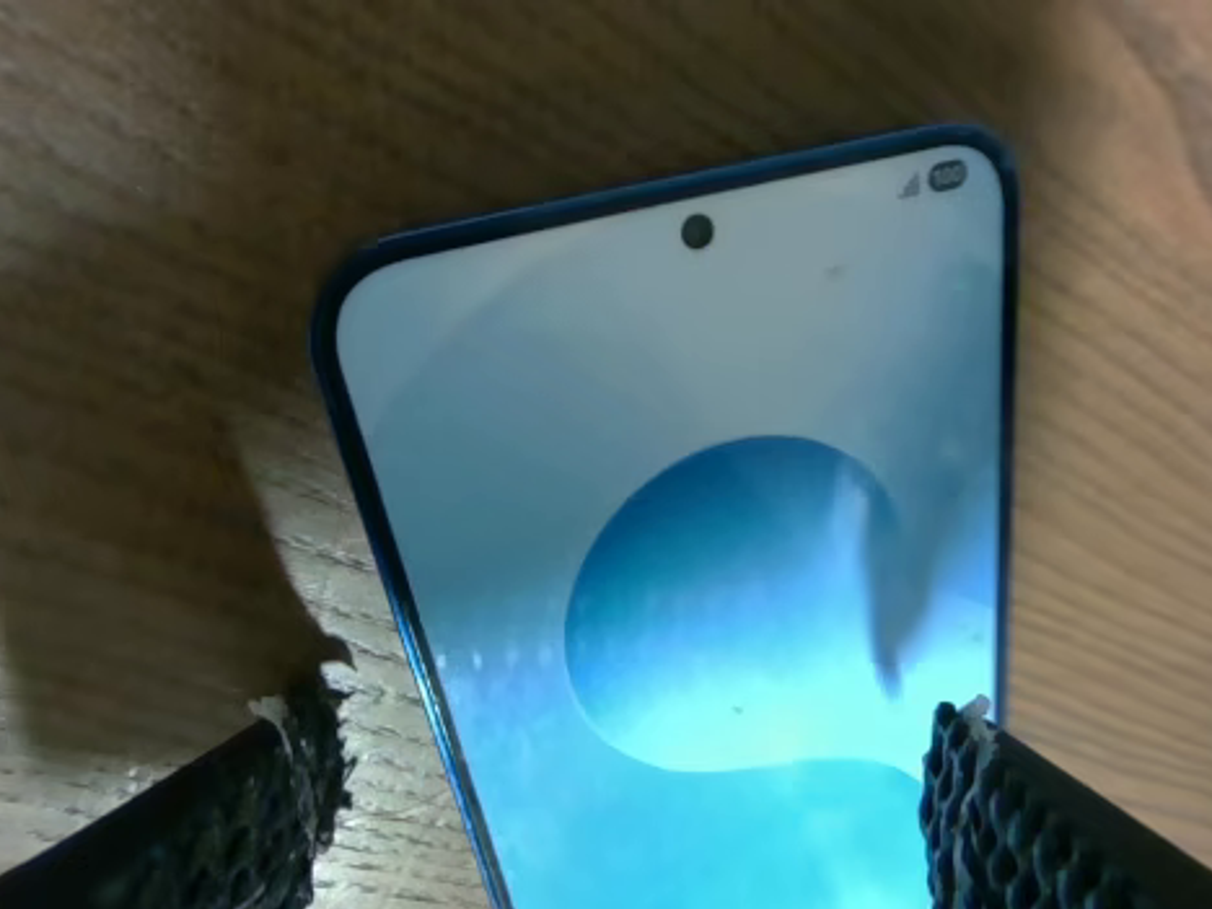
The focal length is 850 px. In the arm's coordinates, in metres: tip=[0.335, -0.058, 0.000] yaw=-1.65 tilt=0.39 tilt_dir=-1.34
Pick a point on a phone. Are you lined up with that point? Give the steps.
Phone: at (664, 374)
Where the gripper would land: (609, 738)
Gap right in the image ≈ 0.005 m
Gap up in the image ≈ 0.043 m
Image right, in the arm's axes = (cos(yaw), sin(yaw)) = (cos(-1.65), sin(-1.65)) = (-0.079, -0.997)
Image up, in the arm's axes = (-sin(yaw), cos(yaw)) = (0.997, -0.079)
Move = gap right × image right + gap up × image up = 0.005 × (-0.079, -0.997) + 0.043 × (0.997, -0.079) = (0.042, -0.008) m
Target = tip + move = (0.335, -0.058) + (0.042, -0.008) = (0.377, -0.066) m
Distance to move = √(0.042² + (-0.008)²) = 0.043 m
Lined up (within 0.02 m)? 0.043 ≥ 0.02, so no
